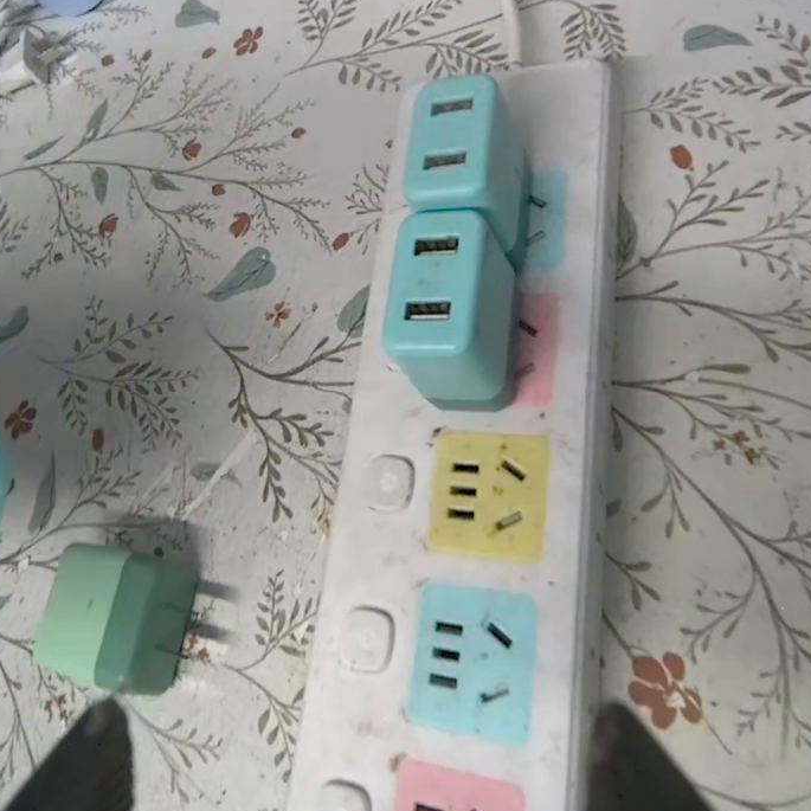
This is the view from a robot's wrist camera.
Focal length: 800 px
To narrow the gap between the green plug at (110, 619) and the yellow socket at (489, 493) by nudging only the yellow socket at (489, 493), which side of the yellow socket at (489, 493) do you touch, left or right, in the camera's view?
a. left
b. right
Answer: b
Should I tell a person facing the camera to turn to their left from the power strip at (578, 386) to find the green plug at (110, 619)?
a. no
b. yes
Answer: a
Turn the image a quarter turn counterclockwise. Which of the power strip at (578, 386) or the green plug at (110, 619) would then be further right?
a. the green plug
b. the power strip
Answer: a
